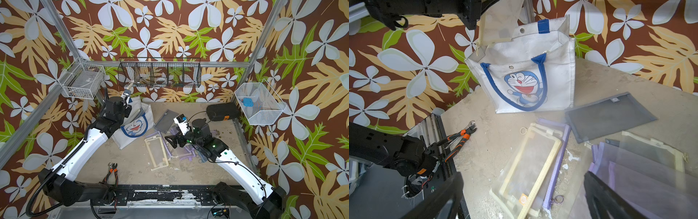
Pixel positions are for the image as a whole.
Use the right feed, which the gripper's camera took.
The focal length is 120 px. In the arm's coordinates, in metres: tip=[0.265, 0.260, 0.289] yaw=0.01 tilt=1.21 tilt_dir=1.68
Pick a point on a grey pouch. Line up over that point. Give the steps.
Grey pouch: at (609, 116)
Spot straight below the gripper: (551, 212)
Error right in the picture ≈ 0.217 m
Error up in the picture ≈ 0.224 m
Picture right, in the arm's axes = (cos(yaw), sin(yaw)) = (cos(0.01), sin(0.01)) = (1.000, 0.010)
Picture up, in the arm's axes = (-sin(yaw), cos(yaw)) = (-0.010, 1.000)
Move = error right · picture right + error up · picture up = 0.217 · (1.000, 0.010) + 0.224 · (-0.010, 1.000) = (0.215, 0.226) m
New position = tip + move = (0.265, 0.260) + (0.215, 0.226) = (0.480, 0.486) m
Distance to move = √(0.215² + 0.226²) = 0.312 m
Already lined up (within 0.02 m)? 0.312 ≥ 0.02, so no
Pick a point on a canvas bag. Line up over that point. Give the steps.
Canvas bag: at (556, 62)
Spot straight below the gripper: (551, 212)
Error right in the picture ≈ 0.068 m
Error up in the picture ≈ 0.266 m
Picture right, in the arm's axes = (cos(yaw), sin(yaw)) = (cos(0.01), sin(0.01)) = (1.000, 0.010)
Picture up, in the arm's axes = (-sin(yaw), cos(yaw)) = (-0.010, 1.000)
Move = error right · picture right + error up · picture up = 0.068 · (1.000, 0.010) + 0.266 · (-0.010, 1.000) = (0.065, 0.267) m
New position = tip + move = (0.265, 0.260) + (0.065, 0.267) = (0.330, 0.527) m
Distance to move = √(0.065² + 0.267²) = 0.275 m
Already lined up (within 0.02 m)? 0.275 ≥ 0.02, so no
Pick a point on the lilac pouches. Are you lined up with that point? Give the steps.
Lilac pouches: at (641, 176)
Spot straight below the gripper: (551, 212)
Error right in the picture ≈ 0.195 m
Error up in the picture ≈ 0.048 m
Picture right, in the arm's axes = (cos(yaw), sin(yaw)) = (cos(0.01), sin(0.01)) = (1.000, 0.010)
Picture up, in the arm's axes = (-sin(yaw), cos(yaw)) = (-0.010, 1.000)
Move = error right · picture right + error up · picture up = 0.195 · (1.000, 0.010) + 0.048 · (-0.010, 1.000) = (0.195, 0.050) m
New position = tip + move = (0.265, 0.260) + (0.195, 0.050) = (0.460, 0.310) m
Distance to move = √(0.195² + 0.050²) = 0.201 m
Lined up (within 0.02 m)? 0.201 ≥ 0.02, so no
